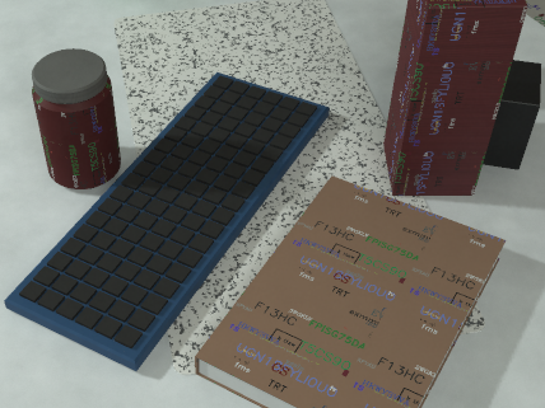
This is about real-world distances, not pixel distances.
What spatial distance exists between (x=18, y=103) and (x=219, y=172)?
0.251m

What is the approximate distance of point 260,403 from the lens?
0.637 meters

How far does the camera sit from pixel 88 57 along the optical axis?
75.1 centimetres

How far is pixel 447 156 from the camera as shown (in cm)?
77.4

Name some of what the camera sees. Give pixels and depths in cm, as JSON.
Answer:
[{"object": "book", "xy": [353, 318], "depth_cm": 67.0}, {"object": "box", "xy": [451, 73], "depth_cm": 71.1}]

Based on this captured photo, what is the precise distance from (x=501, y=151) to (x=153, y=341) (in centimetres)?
37.8

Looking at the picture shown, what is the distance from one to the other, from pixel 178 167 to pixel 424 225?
0.229m

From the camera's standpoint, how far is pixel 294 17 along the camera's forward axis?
1016 mm

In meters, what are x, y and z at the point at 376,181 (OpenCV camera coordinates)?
(0.096, -0.021, 0.819)

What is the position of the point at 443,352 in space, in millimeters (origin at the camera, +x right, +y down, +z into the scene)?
(127, 111, 651)

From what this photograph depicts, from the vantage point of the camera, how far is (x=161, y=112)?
2.901 ft

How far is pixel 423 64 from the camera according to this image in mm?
704

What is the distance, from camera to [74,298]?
683 millimetres

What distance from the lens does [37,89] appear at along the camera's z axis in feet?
2.386

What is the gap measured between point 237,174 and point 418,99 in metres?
0.175
